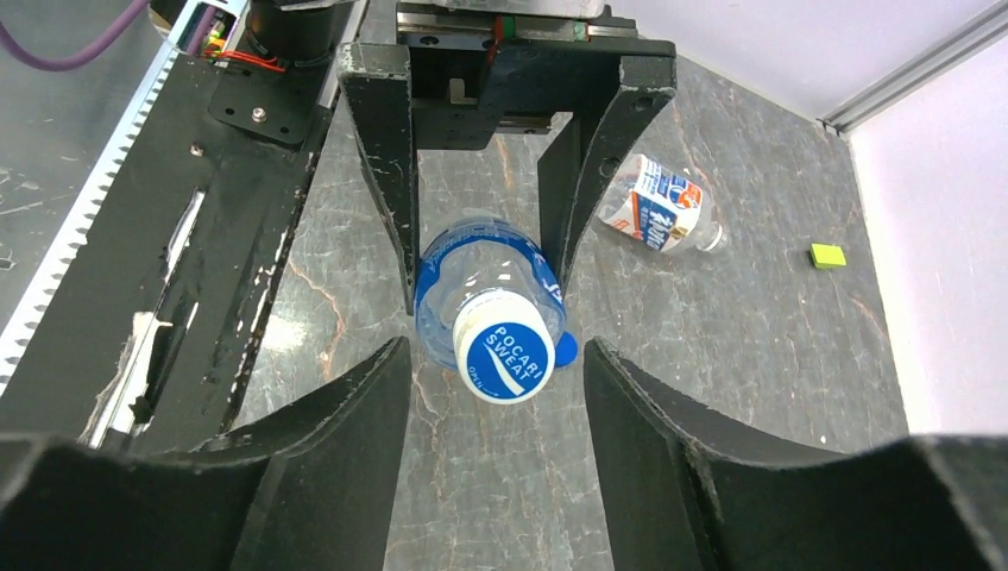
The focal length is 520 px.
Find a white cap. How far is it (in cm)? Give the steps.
Pixel: (505, 356)
Edges: (493, 290), (515, 402)
Span in the image = √((515 - 493)² + (402 - 290)²) = 114 px
True span ≈ 3.5 cm
Distance = focal length · true span / span in the image = 520 · 3.5 / 114 = 16.0 cm
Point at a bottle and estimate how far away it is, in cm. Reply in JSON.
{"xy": [491, 314], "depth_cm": 15.2}
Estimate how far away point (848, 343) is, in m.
0.604
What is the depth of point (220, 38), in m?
0.417
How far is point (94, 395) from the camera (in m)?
0.300
